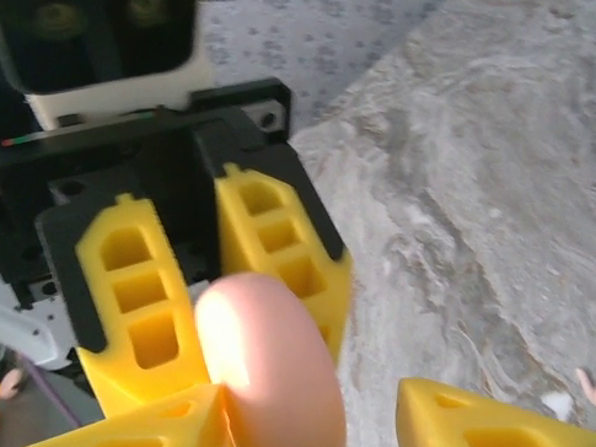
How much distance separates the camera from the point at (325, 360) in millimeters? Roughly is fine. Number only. 87
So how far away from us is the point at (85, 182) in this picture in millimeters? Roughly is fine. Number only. 123
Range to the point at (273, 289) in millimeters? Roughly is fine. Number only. 96
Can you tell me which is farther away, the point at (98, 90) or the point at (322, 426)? point at (98, 90)
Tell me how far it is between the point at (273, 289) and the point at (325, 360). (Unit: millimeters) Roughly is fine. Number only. 17
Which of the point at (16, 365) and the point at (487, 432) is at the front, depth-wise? point at (487, 432)
